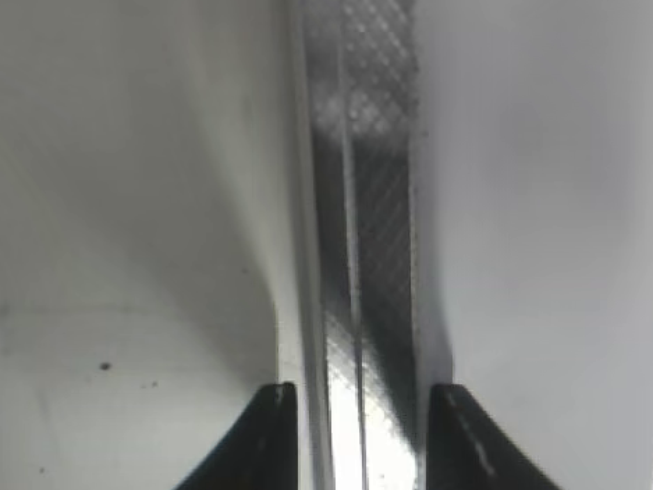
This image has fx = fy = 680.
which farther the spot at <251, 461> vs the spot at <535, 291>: spot at <535, 291>
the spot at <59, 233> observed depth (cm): 11.0
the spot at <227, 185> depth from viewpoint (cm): 11.1
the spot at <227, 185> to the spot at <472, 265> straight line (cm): 4.4
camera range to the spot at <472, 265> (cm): 11.9
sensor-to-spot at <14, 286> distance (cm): 11.3
